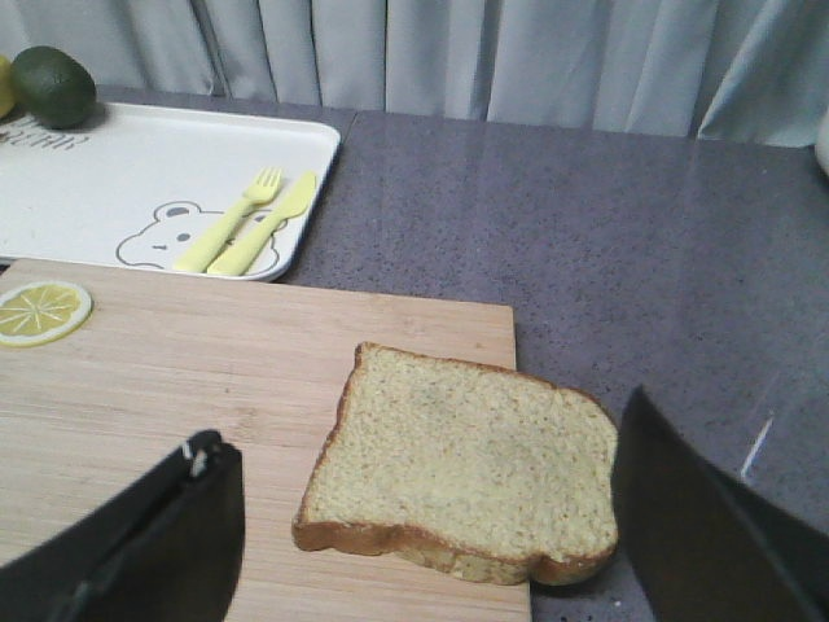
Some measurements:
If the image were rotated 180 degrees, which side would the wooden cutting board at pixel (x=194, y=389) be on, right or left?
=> right
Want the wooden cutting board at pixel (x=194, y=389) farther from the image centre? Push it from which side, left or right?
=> right
